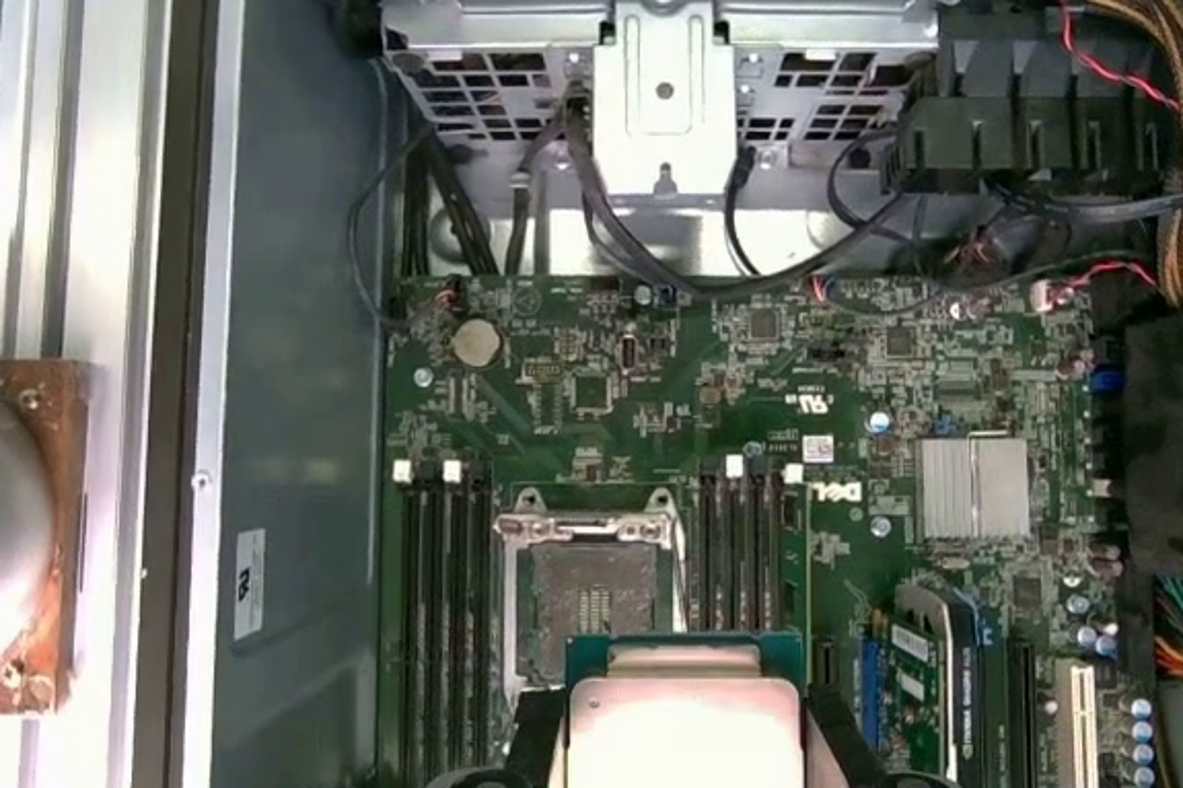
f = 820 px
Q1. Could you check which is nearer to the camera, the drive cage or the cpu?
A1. the cpu

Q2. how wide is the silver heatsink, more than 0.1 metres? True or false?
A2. false

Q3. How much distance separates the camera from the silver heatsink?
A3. 0.335 metres

